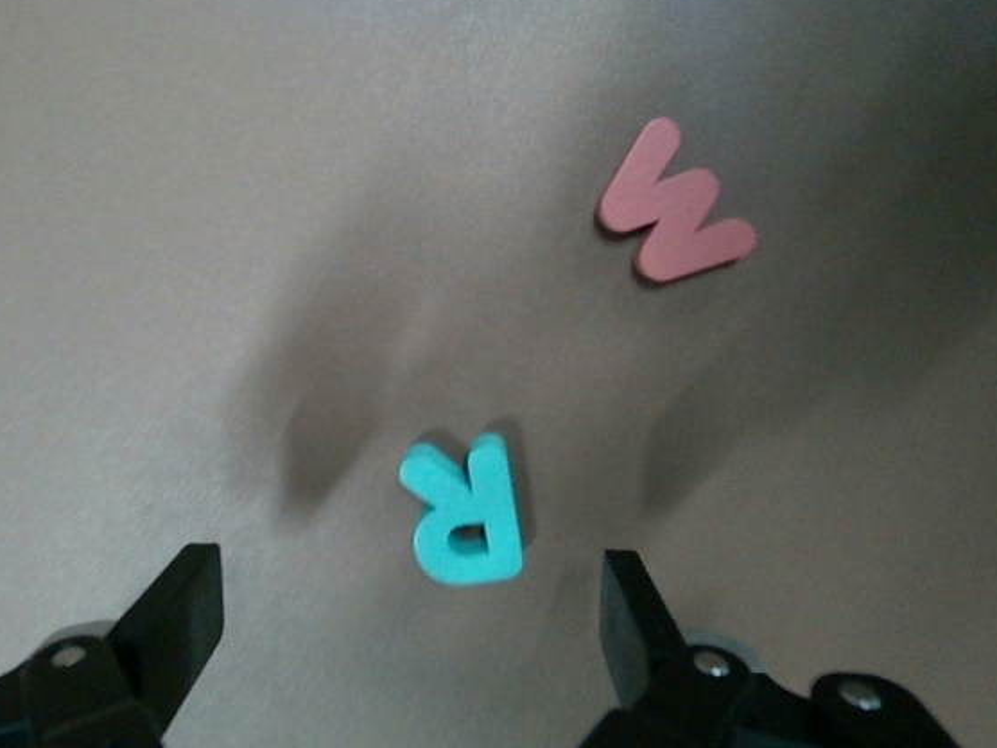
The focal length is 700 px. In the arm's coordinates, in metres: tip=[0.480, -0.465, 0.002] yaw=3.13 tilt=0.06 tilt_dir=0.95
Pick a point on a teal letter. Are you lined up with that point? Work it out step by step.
Teal letter: at (476, 497)
Where the gripper would land: (416, 567)
Gap right in the picture ≈ 0.016 m
Gap up in the picture ≈ 0.021 m
Picture right, in the arm's axes = (cos(yaw), sin(yaw)) = (cos(3.13), sin(3.13)) = (-1.000, 0.012)
Picture up, in the arm's axes = (-sin(yaw), cos(yaw)) = (-0.012, -1.000)
Move = gap right × picture right + gap up × picture up = 0.016 × (-1.000, 0.012) + 0.021 × (-0.012, -1.000) = (-0.016, -0.021) m
Target = tip + move = (0.480, -0.465) + (-0.016, -0.021) = (0.464, -0.486) m
Distance to move = √((-0.016)² + (-0.021)²) = 0.026 m
Lined up (within 0.02 m)? 0.026 ≥ 0.02, so no
